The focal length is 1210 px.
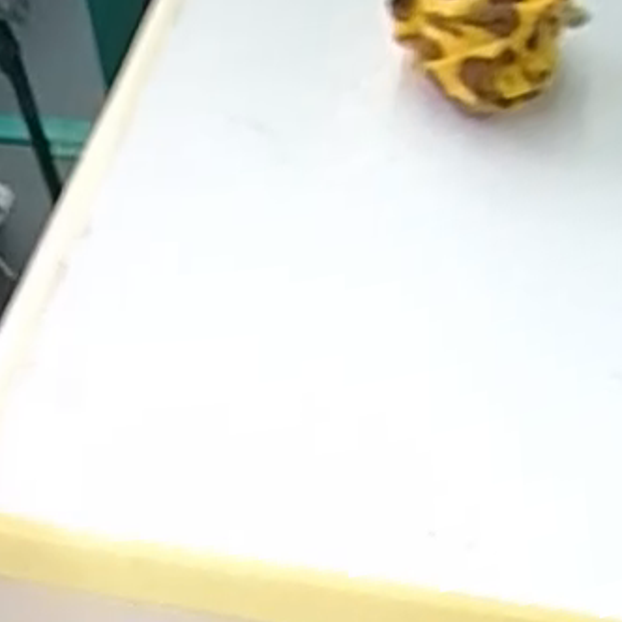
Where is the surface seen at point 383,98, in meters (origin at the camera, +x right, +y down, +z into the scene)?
(0.025, -0.072, 0.418)

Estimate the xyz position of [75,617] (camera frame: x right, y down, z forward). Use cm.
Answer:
(-5.3, 6.8, 26.5)

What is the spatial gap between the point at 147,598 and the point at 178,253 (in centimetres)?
24.5

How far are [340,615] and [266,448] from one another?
0.265 metres

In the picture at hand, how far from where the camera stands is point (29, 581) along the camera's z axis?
0.274 m

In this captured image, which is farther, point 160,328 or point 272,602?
point 160,328

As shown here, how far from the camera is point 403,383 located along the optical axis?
0.495 m

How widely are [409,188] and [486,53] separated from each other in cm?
8.3

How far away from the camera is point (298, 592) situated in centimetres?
27.1

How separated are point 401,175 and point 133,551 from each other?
0.666 feet

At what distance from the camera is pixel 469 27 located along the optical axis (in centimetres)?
36.5

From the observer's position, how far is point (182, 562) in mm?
274

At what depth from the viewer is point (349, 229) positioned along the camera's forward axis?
18.23 inches

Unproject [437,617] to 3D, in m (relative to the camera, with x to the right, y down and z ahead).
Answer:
(0.028, 0.068, 0.266)

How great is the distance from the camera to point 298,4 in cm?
62.3

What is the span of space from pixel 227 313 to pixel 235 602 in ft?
0.851

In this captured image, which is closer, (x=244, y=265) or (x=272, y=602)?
(x=272, y=602)

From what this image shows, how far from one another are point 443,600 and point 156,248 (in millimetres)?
260

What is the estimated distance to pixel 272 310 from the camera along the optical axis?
502mm

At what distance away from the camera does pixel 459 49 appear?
0.367 metres
